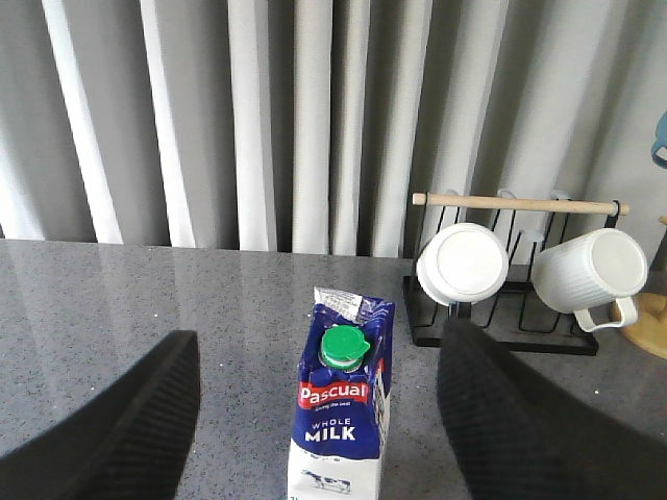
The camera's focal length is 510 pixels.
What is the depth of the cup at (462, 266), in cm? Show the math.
Actual size ~ 8.4 cm
Opposite edges: (444, 229), (479, 300)
Size in the image = sqrt((479 - 444)**2 + (300 - 229)**2) = 79 px
Distance from the camera = focal length * actual size / size in the image = 510 * 8.4 / 79 = 54.2 cm
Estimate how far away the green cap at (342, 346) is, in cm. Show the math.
Actual size ~ 3.2 cm
Opposite edges: (321, 341), (365, 352)
Size in the image = sqrt((365 - 321)**2 + (352 - 341)**2) = 45 px
Distance from the camera = focal length * actual size / size in the image = 510 * 3.2 / 45 = 36.3 cm
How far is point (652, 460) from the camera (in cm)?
6.6
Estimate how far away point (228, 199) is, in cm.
79.0
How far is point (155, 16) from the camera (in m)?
0.613
